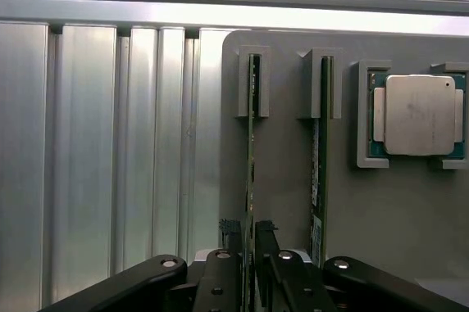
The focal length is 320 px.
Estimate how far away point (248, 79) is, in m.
0.16
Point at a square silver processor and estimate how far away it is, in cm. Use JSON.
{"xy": [420, 101], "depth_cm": 17.0}
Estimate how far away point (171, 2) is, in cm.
19.1
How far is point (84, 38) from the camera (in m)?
0.19
